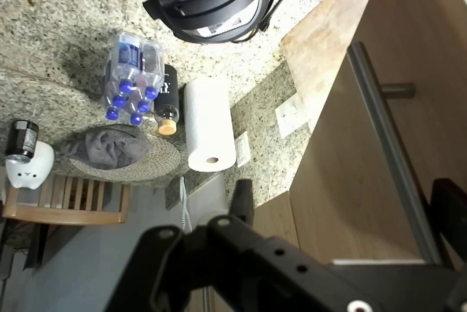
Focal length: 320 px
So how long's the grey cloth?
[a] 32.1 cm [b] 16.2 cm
[a] 32.1 cm
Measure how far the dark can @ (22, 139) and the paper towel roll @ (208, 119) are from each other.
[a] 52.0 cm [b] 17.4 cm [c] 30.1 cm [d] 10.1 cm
[a] 52.0 cm
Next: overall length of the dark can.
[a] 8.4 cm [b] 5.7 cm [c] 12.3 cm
[c] 12.3 cm
